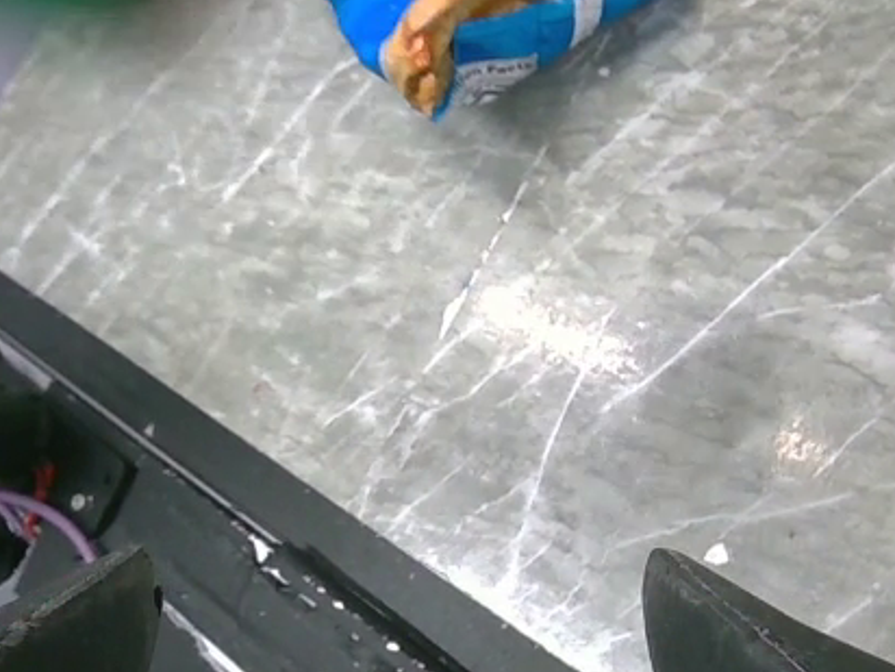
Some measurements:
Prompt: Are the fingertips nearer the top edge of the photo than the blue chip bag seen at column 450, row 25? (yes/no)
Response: no

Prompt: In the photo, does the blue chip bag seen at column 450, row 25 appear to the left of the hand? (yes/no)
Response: no

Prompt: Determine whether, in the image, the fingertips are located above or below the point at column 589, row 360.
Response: below

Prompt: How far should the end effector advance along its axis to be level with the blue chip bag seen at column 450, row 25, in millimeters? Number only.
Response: 309

